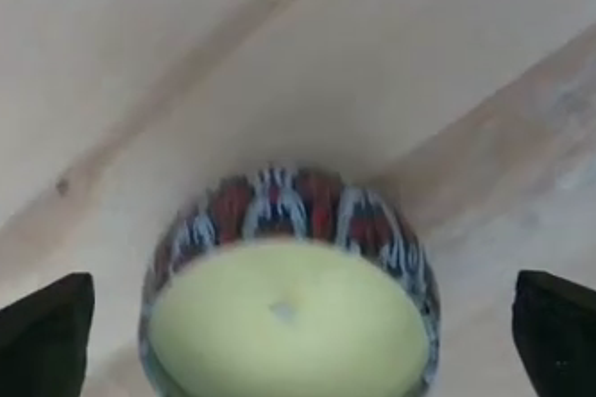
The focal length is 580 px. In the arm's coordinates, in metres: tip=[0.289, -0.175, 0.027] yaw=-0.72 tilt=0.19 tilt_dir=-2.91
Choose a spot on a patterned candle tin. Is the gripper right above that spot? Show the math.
Patterned candle tin: pixel (283, 201)
Going straight down, the gripper lands at: (301, 199)
Offset right in the image ≈ -0.003 m
Offset up in the image ≈ 0.012 m
Image right, in the arm's axes = (cos(yaw), sin(yaw)) = (cos(-0.72), sin(-0.72)) = (0.752, -0.659)
Image up, in the arm's axes = (-sin(yaw), cos(yaw)) = (0.659, 0.752)
Move = offset right × image right + offset up × image up = -0.003 × (0.752, -0.659) + 0.012 × (0.659, 0.752) = (0.006, 0.011) m
Target = tip + move = (0.289, -0.175) + (0.006, 0.011) = (0.295, -0.164) m
Length of the move = √(0.006² + 0.011²) = 0.013 m
Lined up (within 0.02 m)? 0.013 < 0.02, so yes
